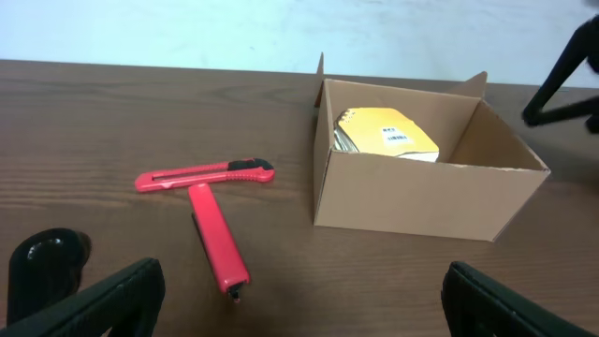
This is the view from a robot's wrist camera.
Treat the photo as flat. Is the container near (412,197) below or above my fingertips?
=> above
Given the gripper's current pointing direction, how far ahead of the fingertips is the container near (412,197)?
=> 0.170 meters
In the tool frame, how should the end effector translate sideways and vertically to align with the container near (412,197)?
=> right: 0.102 meters and down: 0.076 meters
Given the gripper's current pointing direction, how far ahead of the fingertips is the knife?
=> 0.229 meters
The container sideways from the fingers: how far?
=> right: 0.102 meters
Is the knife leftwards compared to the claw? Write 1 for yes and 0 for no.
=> 1
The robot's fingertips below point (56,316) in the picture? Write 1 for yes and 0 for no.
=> 0
